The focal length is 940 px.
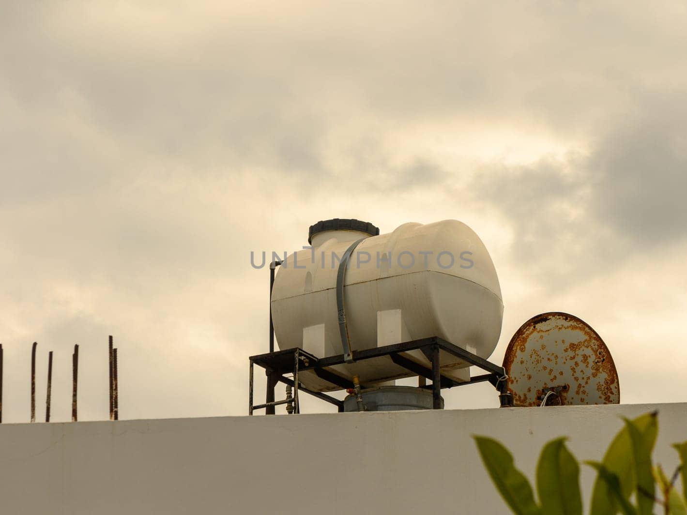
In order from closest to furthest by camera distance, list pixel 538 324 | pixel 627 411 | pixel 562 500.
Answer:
pixel 562 500 → pixel 627 411 → pixel 538 324

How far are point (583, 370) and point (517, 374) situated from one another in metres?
0.83

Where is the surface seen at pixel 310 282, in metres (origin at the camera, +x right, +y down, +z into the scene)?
(-0.44, 0.34, 12.49)

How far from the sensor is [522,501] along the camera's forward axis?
2.75 m

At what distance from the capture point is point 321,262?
496 inches

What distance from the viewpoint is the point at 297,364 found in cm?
1215

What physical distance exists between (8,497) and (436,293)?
5.36 metres

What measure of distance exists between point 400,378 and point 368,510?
4.14 metres

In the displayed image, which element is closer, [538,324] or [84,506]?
[84,506]

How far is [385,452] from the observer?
871 centimetres

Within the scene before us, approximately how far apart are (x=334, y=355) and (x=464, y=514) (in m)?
4.09

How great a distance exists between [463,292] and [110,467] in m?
4.90

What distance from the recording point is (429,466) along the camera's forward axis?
8604mm

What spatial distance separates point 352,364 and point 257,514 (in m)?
3.84

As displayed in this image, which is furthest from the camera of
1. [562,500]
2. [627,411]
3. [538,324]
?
[538,324]

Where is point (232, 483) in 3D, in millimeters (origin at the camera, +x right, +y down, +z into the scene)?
(-1045, 2135, 8895)

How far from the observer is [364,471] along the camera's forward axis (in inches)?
342

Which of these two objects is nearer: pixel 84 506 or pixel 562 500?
pixel 562 500

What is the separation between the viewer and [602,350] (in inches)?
432

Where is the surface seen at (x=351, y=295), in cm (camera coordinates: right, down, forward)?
(11, 49, 1203)

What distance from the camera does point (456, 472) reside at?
28.0 feet

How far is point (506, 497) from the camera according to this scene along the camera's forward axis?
2808 mm

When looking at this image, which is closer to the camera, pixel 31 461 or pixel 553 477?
pixel 553 477
